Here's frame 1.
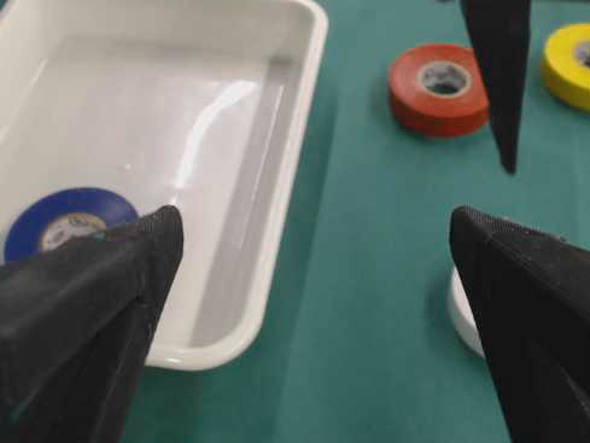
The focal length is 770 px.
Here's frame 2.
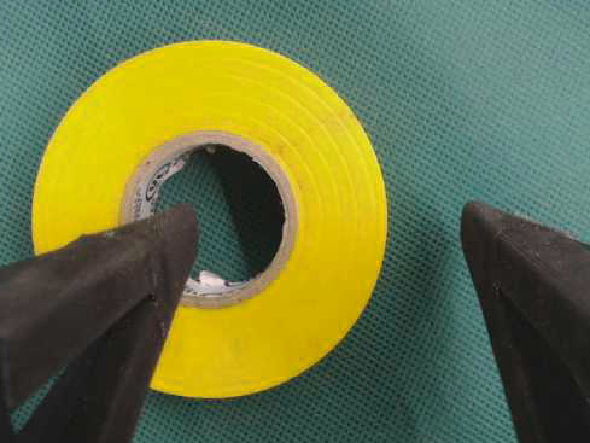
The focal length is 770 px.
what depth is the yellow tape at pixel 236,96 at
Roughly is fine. The camera is 0.15 meters from the yellow tape at pixel 236,96.
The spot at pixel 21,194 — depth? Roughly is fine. The camera is 0.18 meters from the spot at pixel 21,194.
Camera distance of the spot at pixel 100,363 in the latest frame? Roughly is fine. Roughly 0.14 meters.
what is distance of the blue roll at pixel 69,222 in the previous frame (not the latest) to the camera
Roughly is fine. Around 0.44 meters.
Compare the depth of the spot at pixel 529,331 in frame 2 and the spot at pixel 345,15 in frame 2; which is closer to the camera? Pretty sure it's the spot at pixel 529,331 in frame 2.
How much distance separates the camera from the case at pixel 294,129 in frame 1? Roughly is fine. I'd estimate 0.46 meters.
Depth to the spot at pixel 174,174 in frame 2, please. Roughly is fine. 0.17 meters.
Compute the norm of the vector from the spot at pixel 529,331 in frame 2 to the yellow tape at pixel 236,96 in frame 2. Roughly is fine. It comes to 0.07 meters.
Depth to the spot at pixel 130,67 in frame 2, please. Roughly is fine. About 0.15 meters from the camera.
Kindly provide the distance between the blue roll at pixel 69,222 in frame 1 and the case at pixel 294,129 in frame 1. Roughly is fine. Somewhere around 0.14 meters.
